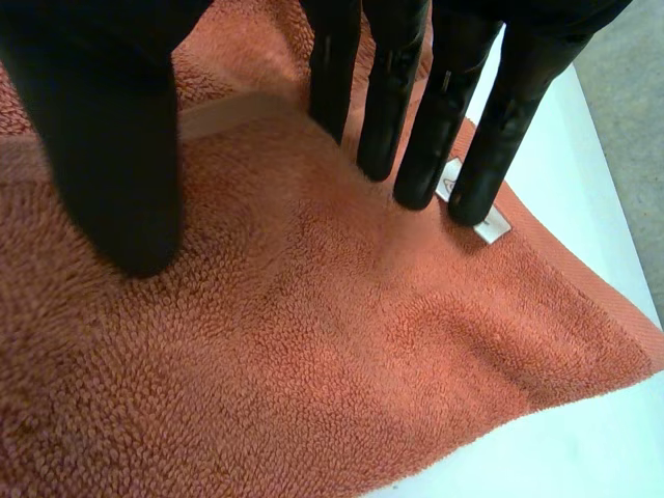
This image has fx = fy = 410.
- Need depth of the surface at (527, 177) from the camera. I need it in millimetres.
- 393mm
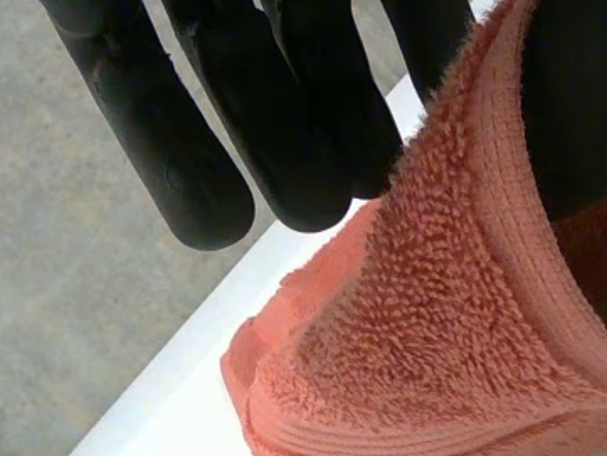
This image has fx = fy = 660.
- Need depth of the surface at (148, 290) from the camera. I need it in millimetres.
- 689mm
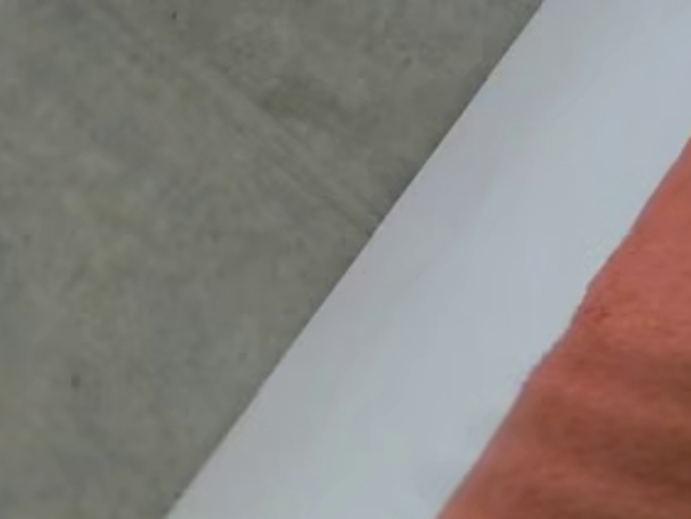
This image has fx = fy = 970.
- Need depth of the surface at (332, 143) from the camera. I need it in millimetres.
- 683mm
